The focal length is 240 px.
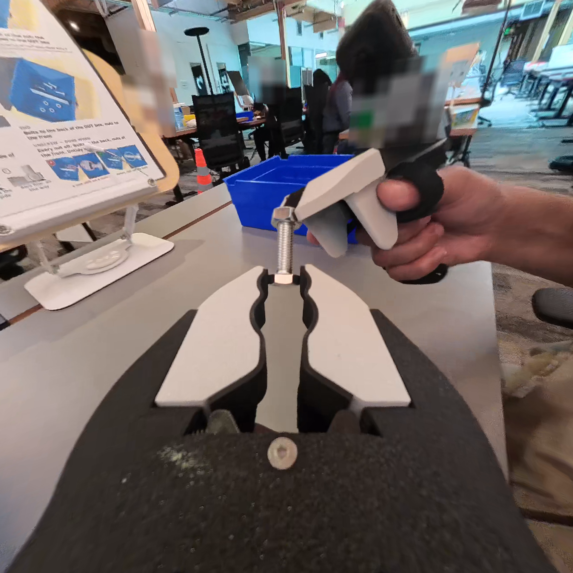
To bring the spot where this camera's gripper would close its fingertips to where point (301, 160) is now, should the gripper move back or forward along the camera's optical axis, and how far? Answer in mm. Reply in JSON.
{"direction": "forward", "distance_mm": 443}

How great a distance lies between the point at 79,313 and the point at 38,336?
0.166 ft

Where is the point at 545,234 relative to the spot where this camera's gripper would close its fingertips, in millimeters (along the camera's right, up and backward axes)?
(218, 34, -57)

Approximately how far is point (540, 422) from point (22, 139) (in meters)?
0.68

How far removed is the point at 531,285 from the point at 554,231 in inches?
61.93

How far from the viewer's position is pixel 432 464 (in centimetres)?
5.1

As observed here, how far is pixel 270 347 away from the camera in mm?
272

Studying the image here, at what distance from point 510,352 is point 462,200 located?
4.035 ft

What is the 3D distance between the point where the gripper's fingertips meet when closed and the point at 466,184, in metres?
0.14

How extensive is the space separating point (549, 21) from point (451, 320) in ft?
25.75

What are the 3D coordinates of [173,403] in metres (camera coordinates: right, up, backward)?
(-0.029, -0.030, -0.062)

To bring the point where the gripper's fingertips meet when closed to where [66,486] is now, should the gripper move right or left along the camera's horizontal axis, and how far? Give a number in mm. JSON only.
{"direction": "left", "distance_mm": 42}

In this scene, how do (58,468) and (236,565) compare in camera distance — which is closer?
(236,565)

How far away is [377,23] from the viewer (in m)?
0.16

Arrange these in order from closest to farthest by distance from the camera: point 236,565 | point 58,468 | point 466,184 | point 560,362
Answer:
1. point 236,565
2. point 466,184
3. point 58,468
4. point 560,362

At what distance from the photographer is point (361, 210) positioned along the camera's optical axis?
0.14 m

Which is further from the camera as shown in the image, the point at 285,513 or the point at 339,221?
the point at 339,221

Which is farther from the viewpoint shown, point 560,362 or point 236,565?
point 560,362

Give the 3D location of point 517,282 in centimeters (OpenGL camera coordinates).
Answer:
(128.5, 2.1, -133.4)

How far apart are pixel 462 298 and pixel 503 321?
1.19 meters

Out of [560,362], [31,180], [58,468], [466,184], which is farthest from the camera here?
[31,180]

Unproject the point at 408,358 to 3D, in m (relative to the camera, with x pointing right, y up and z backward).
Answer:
(0.038, -0.022, -0.074)

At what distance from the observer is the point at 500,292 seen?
1.30 m

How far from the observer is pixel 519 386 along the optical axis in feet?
0.96

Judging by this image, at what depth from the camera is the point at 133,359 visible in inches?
10.99

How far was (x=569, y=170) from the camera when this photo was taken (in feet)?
8.14

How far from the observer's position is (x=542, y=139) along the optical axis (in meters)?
3.46
